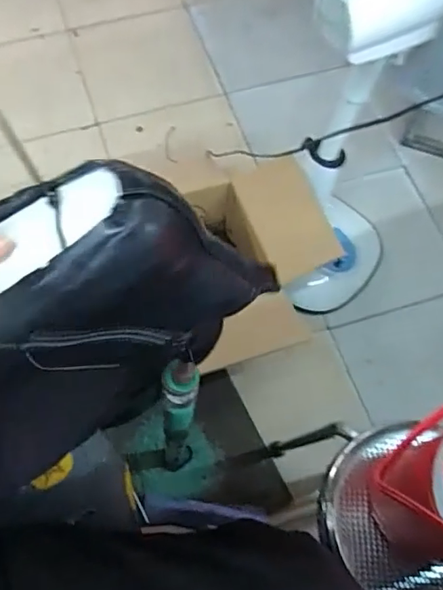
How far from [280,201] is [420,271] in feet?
1.790

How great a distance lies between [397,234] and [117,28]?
1.114 meters

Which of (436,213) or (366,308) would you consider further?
(436,213)

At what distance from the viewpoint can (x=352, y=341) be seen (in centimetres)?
133.3

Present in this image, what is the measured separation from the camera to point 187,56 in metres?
1.744

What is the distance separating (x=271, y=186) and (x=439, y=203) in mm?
722

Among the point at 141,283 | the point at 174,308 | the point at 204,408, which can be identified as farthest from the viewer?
the point at 204,408

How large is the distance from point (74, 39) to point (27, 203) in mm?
1636

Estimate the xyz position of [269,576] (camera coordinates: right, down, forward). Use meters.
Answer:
(0.038, 0.235, 0.425)

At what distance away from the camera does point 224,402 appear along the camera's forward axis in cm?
124.7

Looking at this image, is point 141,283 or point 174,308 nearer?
point 141,283

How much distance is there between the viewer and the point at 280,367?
4.335 ft

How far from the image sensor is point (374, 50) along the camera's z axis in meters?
0.797

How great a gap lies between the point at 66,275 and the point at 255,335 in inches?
30.95

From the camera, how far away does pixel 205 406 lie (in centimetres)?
125.2

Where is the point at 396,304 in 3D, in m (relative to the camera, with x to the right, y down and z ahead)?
(0.438, 0.032, 1.378)

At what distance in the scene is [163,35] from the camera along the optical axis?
173.8 centimetres

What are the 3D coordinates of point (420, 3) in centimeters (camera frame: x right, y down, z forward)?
(26.1, -38.7, 75.3)

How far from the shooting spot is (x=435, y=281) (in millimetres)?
1416

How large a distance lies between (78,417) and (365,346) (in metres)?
0.961

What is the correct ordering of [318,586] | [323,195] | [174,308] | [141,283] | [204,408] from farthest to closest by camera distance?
[323,195] → [204,408] → [318,586] → [174,308] → [141,283]

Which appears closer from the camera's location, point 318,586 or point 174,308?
point 174,308

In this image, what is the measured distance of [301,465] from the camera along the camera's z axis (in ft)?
3.897
